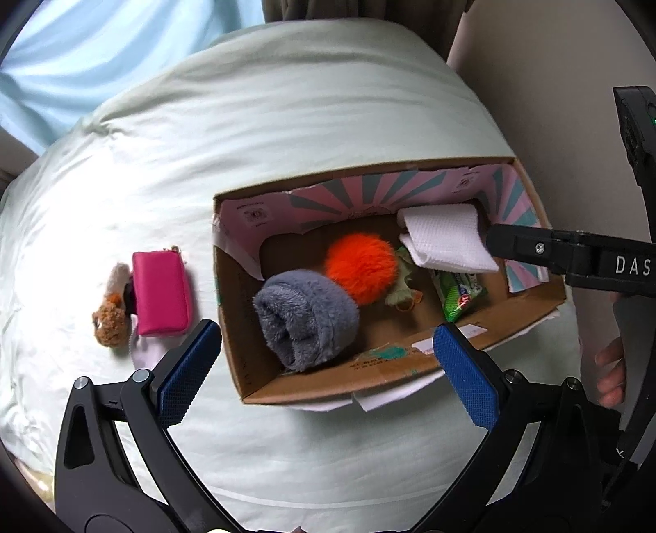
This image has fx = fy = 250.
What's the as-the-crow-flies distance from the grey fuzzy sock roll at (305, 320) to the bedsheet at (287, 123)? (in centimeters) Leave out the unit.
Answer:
28.1
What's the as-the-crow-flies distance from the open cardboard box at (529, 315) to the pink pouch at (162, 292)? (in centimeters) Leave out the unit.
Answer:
38.4
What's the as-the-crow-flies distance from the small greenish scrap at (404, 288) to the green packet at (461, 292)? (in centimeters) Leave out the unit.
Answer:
6.2
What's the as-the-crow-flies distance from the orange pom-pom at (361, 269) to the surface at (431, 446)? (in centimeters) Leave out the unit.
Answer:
24.4
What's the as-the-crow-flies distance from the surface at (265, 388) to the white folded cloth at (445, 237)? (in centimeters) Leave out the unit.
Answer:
21.6
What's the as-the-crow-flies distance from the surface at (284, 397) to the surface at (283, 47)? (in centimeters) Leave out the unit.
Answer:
55.8
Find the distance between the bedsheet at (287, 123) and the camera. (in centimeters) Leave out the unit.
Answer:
33.1
